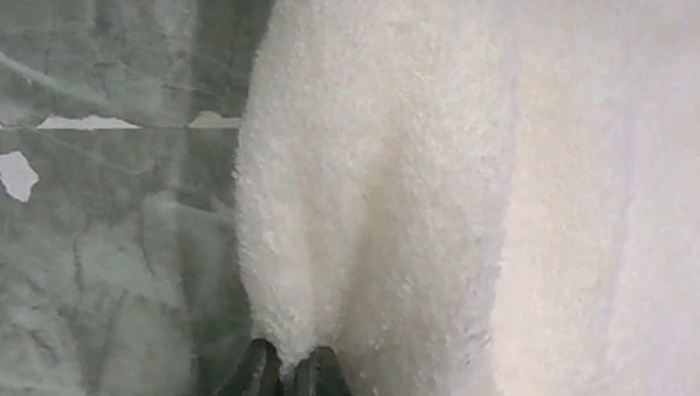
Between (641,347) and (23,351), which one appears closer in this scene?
(23,351)

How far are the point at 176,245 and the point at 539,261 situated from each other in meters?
0.08

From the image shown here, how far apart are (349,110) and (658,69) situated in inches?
3.98

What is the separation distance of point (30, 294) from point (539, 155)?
114 millimetres

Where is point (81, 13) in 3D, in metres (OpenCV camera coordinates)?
(-0.049, -0.034, 0.141)

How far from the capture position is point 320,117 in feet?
0.45

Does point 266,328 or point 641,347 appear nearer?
point 266,328

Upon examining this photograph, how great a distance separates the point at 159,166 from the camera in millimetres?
147

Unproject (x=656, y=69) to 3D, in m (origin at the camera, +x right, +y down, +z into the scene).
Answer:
(0.078, -0.032, 0.200)

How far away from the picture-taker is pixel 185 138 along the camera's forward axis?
5.90 inches

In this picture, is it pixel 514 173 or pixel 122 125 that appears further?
pixel 514 173

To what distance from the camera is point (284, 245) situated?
13.8 cm

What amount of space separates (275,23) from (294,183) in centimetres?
3.0

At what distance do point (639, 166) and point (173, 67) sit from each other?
4.63 inches

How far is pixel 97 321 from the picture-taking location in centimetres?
14.1

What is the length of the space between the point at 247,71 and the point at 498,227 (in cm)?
5.9

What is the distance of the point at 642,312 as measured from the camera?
192 mm

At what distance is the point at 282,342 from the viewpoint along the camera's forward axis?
139 mm

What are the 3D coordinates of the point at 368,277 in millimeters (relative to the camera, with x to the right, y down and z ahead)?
(3, 15, 140)

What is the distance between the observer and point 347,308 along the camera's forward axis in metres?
0.14

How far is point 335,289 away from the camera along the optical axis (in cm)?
14.0
